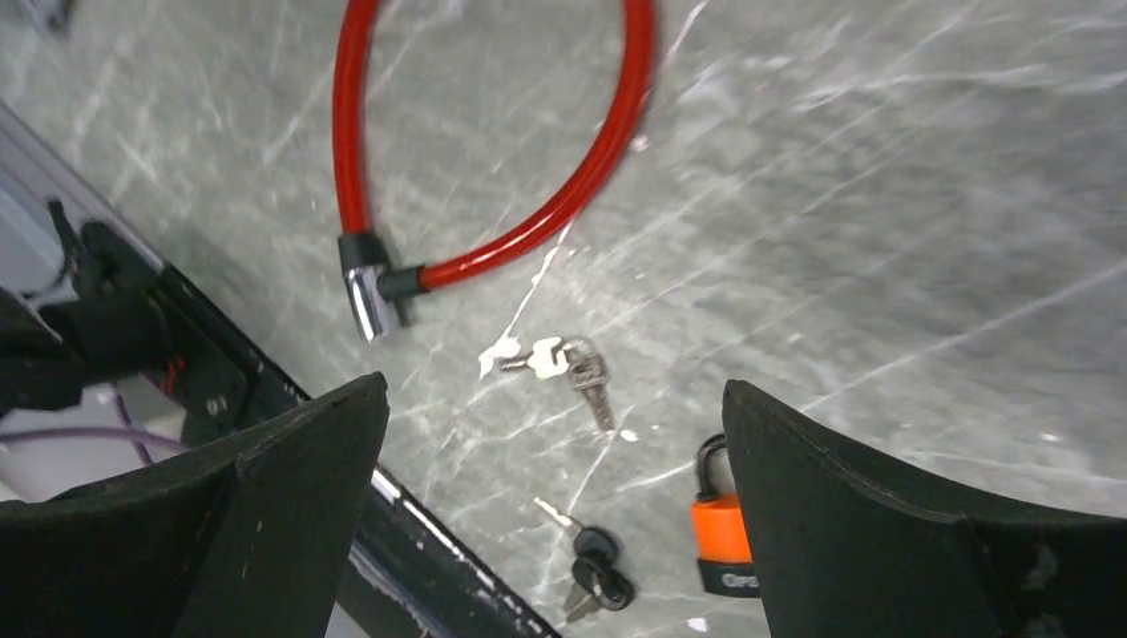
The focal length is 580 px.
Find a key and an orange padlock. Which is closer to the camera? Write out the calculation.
Key: at (589, 375), depth ≈ 29.3 cm
Orange padlock: at (726, 564), depth ≈ 26.1 cm
Depths: 26.1 < 29.3
Answer: orange padlock
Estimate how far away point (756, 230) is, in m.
0.248
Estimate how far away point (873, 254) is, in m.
0.232
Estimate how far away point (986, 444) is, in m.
0.228
